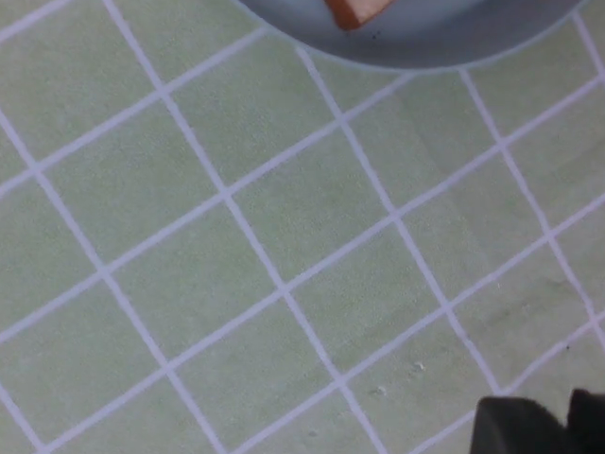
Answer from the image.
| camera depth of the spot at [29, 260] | 26.7 centimeters. |
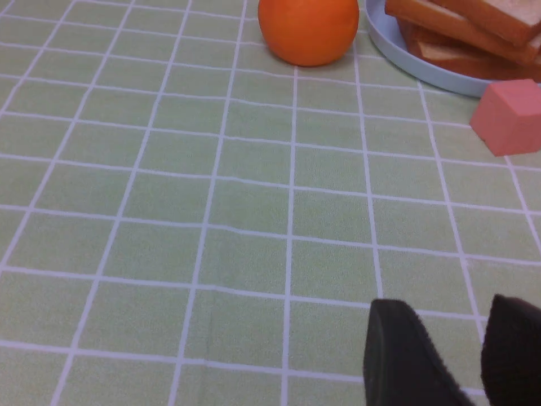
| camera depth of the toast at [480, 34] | 37.2 centimeters. |
